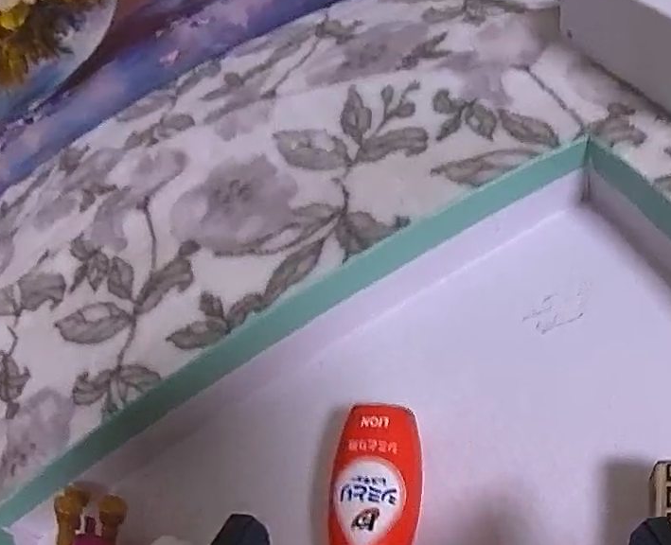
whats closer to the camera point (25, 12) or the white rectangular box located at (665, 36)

The white rectangular box located at (665, 36).

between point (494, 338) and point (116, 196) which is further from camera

Point (116, 196).

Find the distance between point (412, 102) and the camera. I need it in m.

0.292 meters.

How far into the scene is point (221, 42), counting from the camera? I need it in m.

0.405 meters.

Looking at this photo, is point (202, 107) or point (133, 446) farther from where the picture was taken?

Point (202, 107).

